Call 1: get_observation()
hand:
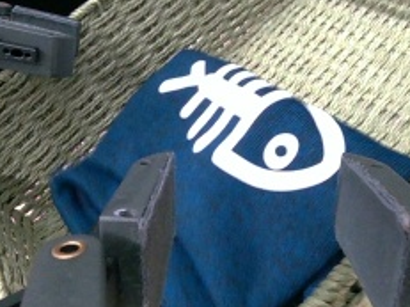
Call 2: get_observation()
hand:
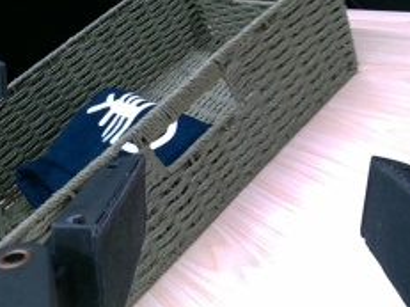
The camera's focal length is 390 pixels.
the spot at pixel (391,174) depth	9 cm
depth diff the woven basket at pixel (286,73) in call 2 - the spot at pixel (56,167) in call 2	-8 cm
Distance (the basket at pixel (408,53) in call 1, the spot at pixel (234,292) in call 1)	22 cm
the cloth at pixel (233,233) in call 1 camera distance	21 cm
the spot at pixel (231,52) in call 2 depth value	30 cm
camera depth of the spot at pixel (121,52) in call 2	51 cm
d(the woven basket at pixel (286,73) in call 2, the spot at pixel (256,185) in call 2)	10 cm
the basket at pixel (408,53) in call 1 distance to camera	29 cm
